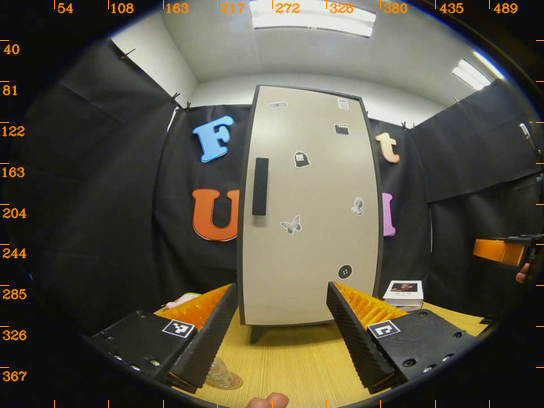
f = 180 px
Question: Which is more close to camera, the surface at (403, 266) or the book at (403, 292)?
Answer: The book at (403, 292).

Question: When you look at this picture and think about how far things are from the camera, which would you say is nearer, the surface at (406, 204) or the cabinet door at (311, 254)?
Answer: The cabinet door at (311, 254).

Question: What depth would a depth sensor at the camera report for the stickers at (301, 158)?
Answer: 43.8 cm.

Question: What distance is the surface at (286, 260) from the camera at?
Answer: 40.0 cm.

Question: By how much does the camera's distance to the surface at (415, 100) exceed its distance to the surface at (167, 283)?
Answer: 48.5 cm.

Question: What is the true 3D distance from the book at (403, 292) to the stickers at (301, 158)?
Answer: 63.2 cm.

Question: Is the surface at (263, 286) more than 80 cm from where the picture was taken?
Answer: No.

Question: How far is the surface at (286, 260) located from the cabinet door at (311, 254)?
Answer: 6.2 cm.

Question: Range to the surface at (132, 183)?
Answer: 70.2 cm.

